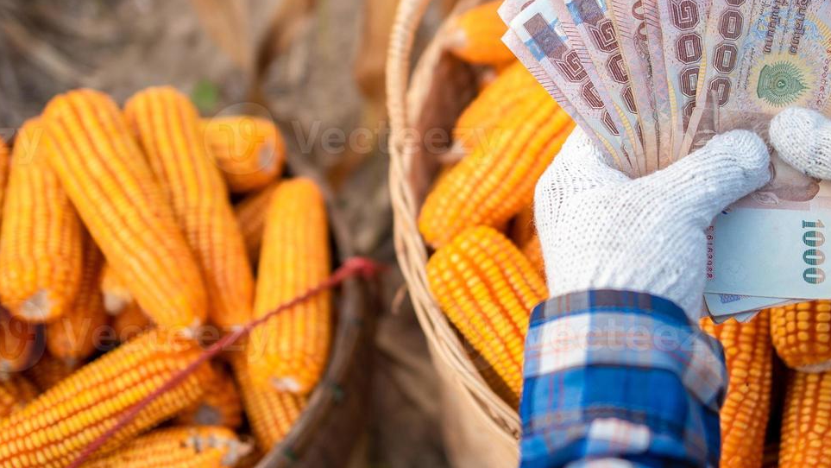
Give an estimate of the distance between the woven basket rim near <504, 417> and the banknote near <683, 10>. Use centimetres. about 22.4 centimeters
Can you tell me which is farther away, the banknote near <683, 10> or the spot at pixel <402, 420>? the spot at pixel <402, 420>
Find how much deeper the yellow corn cob near <122, 206> is than the spot at pixel <619, 287> in this image. Use centimetres. about 17.3 centimeters
How far is the fanned banknote near <712, 75> from me, looking through this camera? Use centimetres. about 40.8 centimeters
Tell me if the woven basket rim near <504, 417> is beyond 20 centimeters from the camera. True or false? true
What's the camera's distance to the spot at pixel <655, 424>? Use centimetres. about 32.1 centimeters
